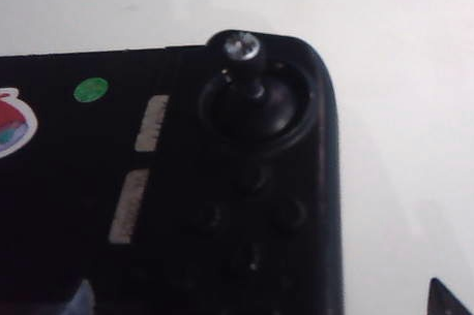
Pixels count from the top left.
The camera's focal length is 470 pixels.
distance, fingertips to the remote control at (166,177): 0.04 meters
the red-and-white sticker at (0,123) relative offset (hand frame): 0.08 meters to the left, 0.01 meters up, 0.04 meters forward
